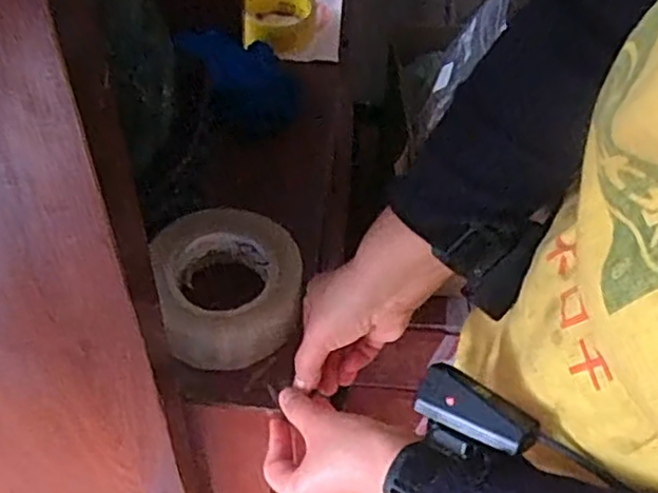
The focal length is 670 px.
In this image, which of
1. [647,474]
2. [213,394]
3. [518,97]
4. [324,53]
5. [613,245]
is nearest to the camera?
[613,245]

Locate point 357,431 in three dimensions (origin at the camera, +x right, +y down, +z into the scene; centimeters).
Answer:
(1.8, 11.7, 42.4)

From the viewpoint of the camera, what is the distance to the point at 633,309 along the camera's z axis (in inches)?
10.88

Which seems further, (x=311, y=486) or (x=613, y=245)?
(x=311, y=486)

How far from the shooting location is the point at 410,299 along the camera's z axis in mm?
448

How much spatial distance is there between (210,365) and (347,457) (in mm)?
142

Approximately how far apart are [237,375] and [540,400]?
22.8 cm

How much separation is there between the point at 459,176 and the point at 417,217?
0.04 metres

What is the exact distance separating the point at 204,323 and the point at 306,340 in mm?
75

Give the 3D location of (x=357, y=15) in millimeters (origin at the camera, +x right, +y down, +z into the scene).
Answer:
(53, -424, 1225)

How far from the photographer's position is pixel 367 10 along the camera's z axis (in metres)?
1.22

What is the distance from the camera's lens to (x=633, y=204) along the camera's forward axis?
28.8 centimetres

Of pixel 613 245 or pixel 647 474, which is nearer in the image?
pixel 613 245

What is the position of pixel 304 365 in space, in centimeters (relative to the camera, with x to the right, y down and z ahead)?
(-1.8, 8.7, 48.9)

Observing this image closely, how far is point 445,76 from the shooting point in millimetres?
787

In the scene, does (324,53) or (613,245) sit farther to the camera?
(324,53)

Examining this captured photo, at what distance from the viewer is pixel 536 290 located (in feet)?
1.33

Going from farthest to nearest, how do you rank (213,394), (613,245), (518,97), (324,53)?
(324,53) → (213,394) → (518,97) → (613,245)

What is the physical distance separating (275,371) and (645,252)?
313 mm

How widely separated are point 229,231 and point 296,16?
357 mm

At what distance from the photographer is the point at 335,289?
45.9 cm

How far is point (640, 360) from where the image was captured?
0.28 meters

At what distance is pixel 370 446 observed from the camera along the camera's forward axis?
1.354ft
